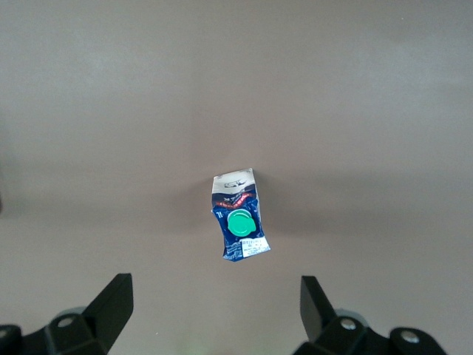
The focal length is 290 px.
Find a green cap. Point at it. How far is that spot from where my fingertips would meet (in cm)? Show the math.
Where the fingertips would meet: pixel (219, 282), depth ~ 16.4 cm
Green cap: pixel (242, 225), depth ~ 35.7 cm
Ahead = object depth - fingertip depth = 35.7 - 16.4 = 19.3 cm
Right of the fingertips ~ 1.5 cm
Down from the fingertips ~ -0.2 cm
Total distance = sqrt(ahead**2 + right**2 + down**2) = sqrt(19.3**2 + 1.5**2 + (-0.2)**2) = 19.4 cm
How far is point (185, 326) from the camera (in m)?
0.624
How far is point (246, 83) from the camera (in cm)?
50.3
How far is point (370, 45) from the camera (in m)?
0.493
